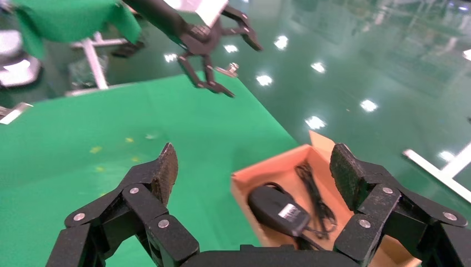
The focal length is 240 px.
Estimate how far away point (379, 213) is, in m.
0.085
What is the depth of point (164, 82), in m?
0.685
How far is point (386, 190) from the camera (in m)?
0.098
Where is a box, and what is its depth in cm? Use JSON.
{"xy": [274, 169], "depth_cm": 46.2}
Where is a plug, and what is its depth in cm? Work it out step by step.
Pixel: (279, 212)
Edge pixels: (248, 196), (307, 224)
Size in pixels = √((307 - 248)² + (224 - 196)²) = 65 px
True size ≈ 9.7 cm
Depth = focal length × true size / size in pixels = 240 × 9.7 / 65 = 35.8 cm
